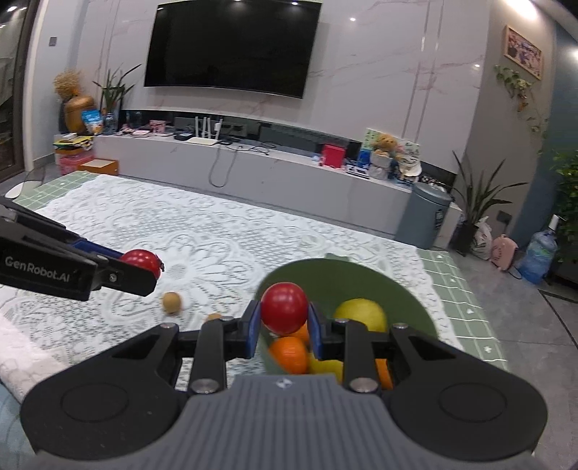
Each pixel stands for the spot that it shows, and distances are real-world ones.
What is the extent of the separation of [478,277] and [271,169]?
1498mm

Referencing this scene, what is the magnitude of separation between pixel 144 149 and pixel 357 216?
1538mm

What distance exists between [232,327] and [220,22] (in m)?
1.978

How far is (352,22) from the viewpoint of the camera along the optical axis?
1.287 meters

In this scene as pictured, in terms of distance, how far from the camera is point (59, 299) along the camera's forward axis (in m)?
0.270

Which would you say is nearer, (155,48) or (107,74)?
(155,48)

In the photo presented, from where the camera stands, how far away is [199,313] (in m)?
0.322

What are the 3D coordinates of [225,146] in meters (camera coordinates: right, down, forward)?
(-0.380, -0.619, 1.630)

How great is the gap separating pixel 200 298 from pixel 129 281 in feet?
0.682

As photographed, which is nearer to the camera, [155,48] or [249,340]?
[249,340]

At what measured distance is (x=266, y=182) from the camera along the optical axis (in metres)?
1.649

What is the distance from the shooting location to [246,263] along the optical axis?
0.436 meters

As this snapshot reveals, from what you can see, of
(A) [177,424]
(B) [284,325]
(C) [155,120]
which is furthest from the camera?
(C) [155,120]

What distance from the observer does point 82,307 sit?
0.897 feet

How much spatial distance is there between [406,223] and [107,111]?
2389 millimetres

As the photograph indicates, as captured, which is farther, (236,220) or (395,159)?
(395,159)

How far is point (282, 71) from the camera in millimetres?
1456

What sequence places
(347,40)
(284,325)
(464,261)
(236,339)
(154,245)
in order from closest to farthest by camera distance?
(236,339), (284,325), (154,245), (347,40), (464,261)

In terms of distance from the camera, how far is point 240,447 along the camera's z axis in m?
0.036

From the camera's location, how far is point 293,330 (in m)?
0.142

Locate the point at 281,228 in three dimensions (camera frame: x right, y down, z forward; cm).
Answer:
(-0.8, -3.2, 56.3)

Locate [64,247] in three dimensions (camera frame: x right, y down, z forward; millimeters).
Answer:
(-105, 2, 98)

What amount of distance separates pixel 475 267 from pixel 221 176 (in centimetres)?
182.4
